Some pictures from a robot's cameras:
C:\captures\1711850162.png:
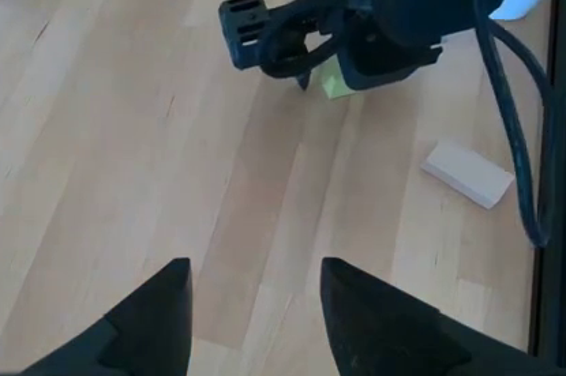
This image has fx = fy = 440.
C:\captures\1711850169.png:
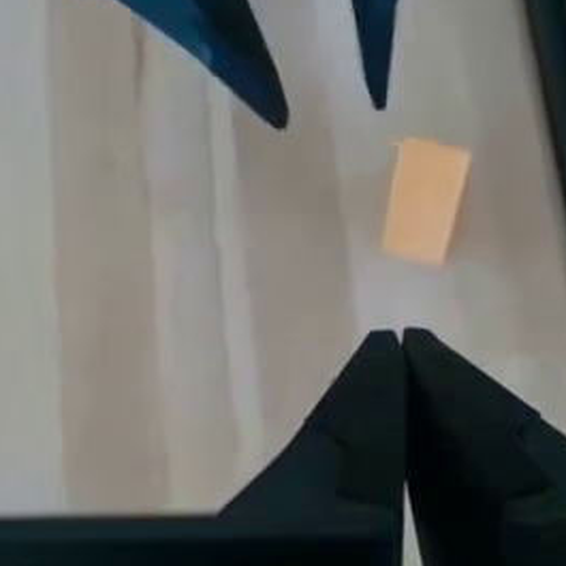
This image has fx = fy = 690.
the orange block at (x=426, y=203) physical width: 31 mm
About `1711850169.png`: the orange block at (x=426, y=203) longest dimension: 55 mm
